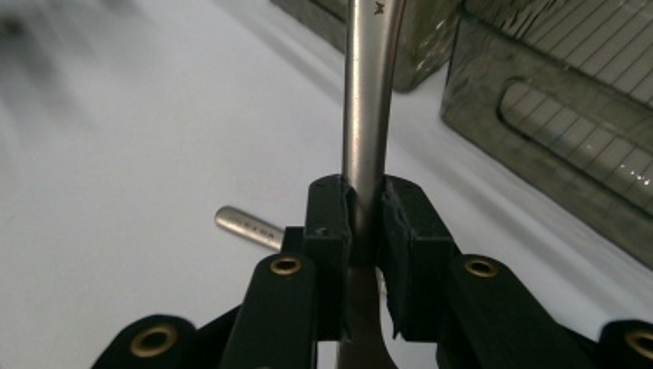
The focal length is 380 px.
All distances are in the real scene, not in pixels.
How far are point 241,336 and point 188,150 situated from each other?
0.205 meters

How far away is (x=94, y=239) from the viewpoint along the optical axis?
218 mm

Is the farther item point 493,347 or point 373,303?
point 373,303

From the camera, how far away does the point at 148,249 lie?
0.211m

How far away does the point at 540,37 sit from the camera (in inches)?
9.56

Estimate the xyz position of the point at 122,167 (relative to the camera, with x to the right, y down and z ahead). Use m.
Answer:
(-0.130, -0.011, 0.239)

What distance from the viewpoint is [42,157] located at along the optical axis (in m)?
0.252

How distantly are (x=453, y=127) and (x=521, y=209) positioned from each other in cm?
5.8

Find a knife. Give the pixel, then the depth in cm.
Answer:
[368,100], 8.5 cm

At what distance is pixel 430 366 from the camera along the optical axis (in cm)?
16.5

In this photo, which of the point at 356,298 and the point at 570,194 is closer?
the point at 356,298

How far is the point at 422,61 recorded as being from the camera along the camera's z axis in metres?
0.219

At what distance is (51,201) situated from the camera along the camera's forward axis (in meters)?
0.234

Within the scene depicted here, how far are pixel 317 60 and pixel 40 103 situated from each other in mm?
209

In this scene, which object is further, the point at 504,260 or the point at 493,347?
the point at 504,260

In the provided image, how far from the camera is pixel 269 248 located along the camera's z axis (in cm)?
20.1

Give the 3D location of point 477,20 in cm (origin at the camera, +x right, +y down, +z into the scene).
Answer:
(6.4, -6.9, 15.7)

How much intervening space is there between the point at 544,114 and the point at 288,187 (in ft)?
0.504
